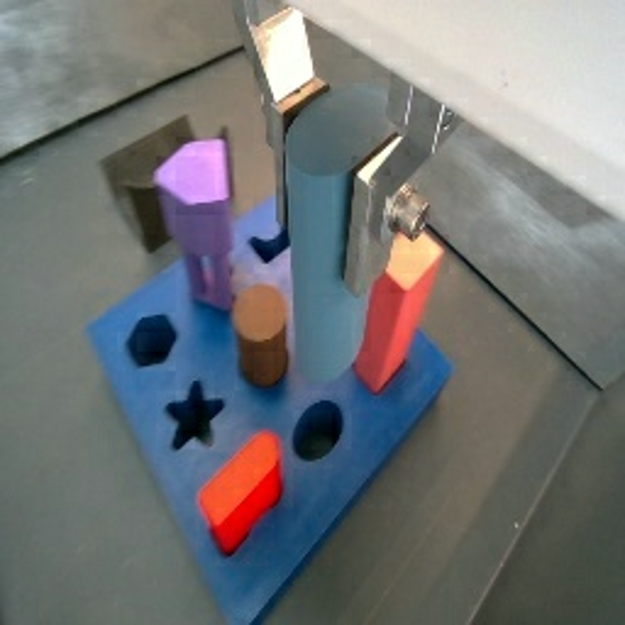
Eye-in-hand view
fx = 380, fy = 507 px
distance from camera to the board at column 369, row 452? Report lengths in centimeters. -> It's about 29.1 centimeters away.
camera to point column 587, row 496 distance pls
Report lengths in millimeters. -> Looks like 286 millimeters.
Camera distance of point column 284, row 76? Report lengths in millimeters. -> About 123 millimeters.
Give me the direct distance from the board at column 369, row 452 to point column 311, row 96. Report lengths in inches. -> Roughly 8.5 inches.
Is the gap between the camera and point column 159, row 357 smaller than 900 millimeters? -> Yes
